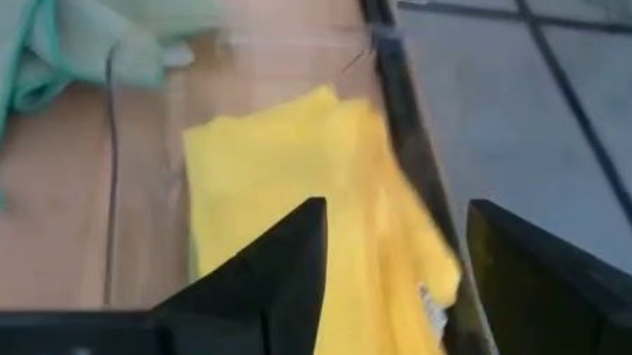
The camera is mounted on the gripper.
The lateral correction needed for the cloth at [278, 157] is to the left.
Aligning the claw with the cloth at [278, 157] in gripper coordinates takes 47mm left and 31mm down.
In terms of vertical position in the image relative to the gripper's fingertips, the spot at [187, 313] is further down.
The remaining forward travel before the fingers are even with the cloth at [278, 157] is 128mm.
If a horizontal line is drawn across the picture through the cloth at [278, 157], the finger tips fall below it.
